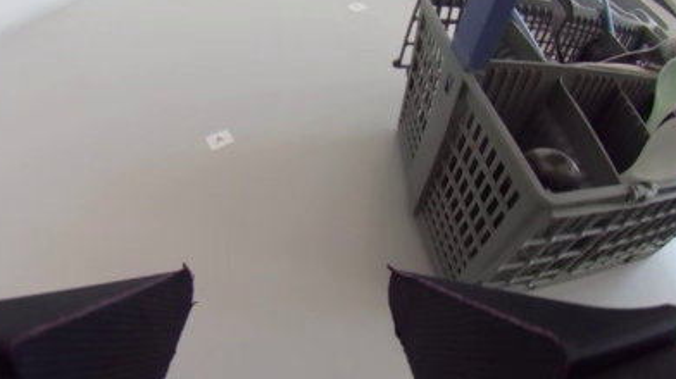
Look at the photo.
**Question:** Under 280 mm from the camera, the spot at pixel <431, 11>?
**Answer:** Yes.

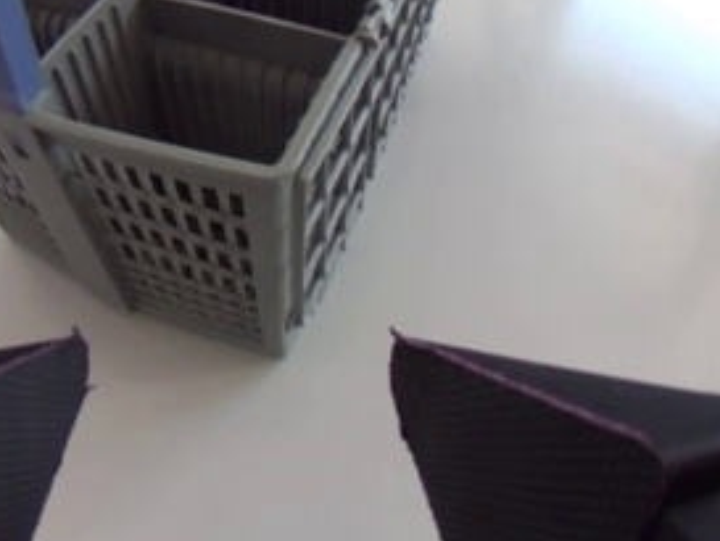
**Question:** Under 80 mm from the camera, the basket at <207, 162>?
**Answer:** No.

